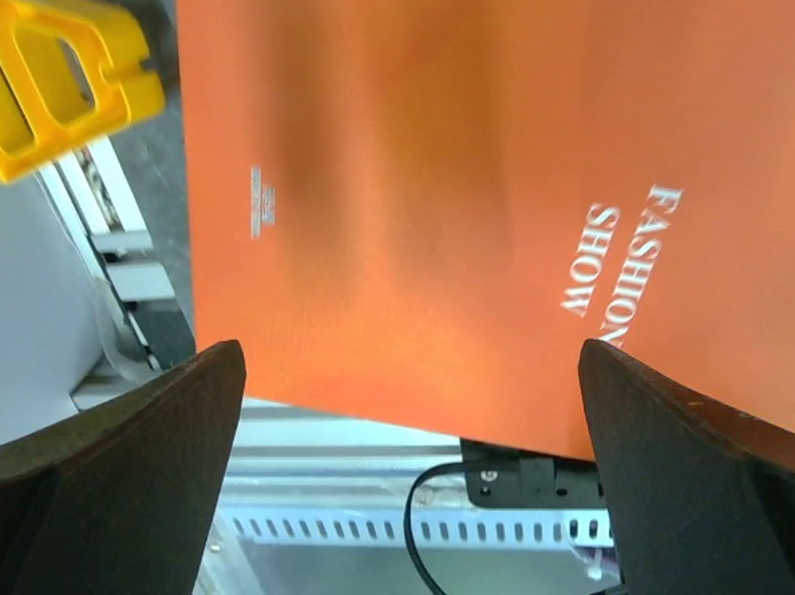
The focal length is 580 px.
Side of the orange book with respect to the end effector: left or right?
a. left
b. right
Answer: b
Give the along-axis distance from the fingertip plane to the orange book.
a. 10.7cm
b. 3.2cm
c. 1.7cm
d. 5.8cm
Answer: d
